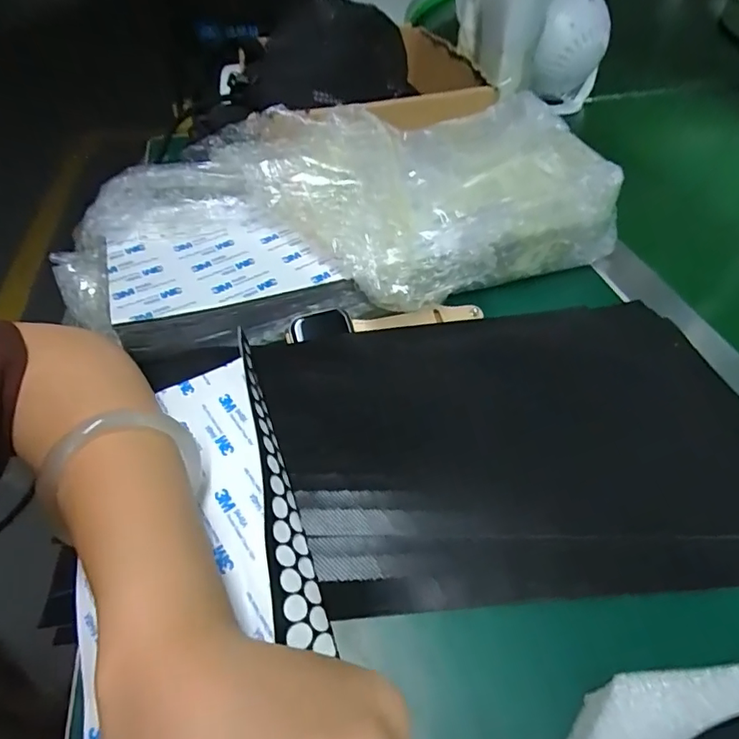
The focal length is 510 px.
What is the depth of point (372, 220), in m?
0.318
